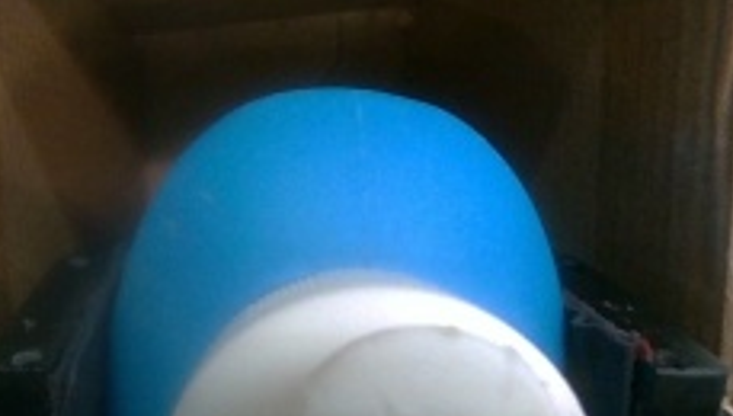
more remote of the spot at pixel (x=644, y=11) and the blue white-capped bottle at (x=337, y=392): the spot at pixel (x=644, y=11)
